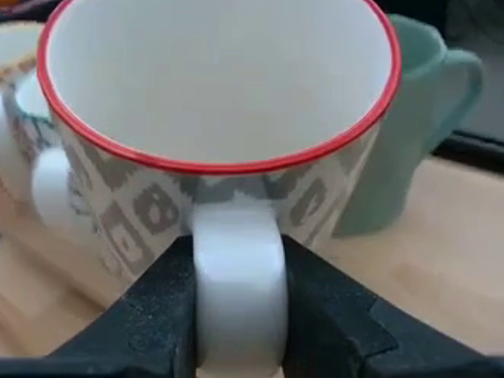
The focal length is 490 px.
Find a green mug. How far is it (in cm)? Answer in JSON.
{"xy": [424, 119], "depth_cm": 23.8}
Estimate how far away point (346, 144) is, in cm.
9.7
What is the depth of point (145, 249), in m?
0.12
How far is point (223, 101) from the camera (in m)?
0.15
